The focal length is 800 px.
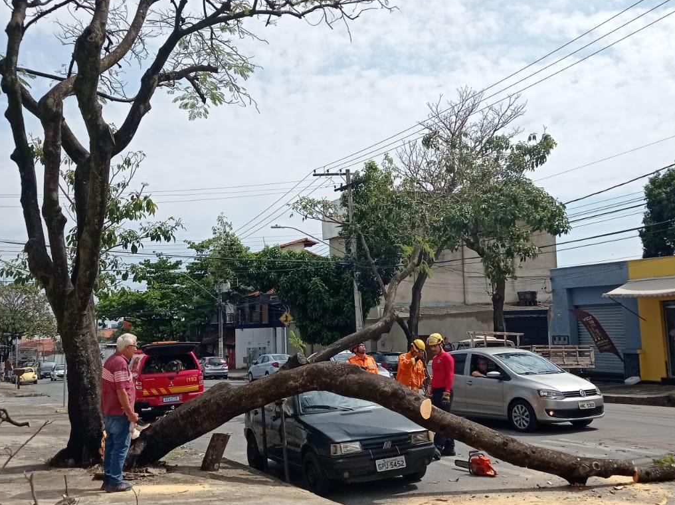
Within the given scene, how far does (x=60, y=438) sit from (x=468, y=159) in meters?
18.6

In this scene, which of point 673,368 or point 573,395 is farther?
point 673,368

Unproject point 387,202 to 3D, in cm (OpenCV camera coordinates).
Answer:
(186, -187, 2971)

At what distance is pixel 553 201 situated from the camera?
95.8 ft

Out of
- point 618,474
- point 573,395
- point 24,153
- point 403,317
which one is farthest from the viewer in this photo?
point 403,317

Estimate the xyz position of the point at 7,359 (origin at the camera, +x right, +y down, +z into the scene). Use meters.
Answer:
(-27.41, 8.84, 67.21)

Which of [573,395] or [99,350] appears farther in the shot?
[573,395]

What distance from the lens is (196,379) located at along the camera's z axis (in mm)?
19565

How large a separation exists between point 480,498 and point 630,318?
843 inches

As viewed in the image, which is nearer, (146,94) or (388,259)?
(146,94)

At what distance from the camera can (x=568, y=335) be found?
3172cm

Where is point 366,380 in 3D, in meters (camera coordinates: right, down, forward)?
(0.35, 1.53, 9.68)

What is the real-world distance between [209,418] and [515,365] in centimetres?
706

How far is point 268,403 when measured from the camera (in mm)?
10232

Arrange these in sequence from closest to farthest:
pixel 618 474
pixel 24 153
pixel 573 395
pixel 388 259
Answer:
pixel 618 474 → pixel 24 153 → pixel 573 395 → pixel 388 259

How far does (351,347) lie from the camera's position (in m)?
12.9

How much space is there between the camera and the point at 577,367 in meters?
28.5

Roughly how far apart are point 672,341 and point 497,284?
20.5 ft

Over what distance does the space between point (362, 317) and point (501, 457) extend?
29378mm

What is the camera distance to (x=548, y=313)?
131 ft

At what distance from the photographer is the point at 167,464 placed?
11.4 meters

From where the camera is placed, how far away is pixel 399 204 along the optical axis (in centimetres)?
2941

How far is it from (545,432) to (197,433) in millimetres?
6779
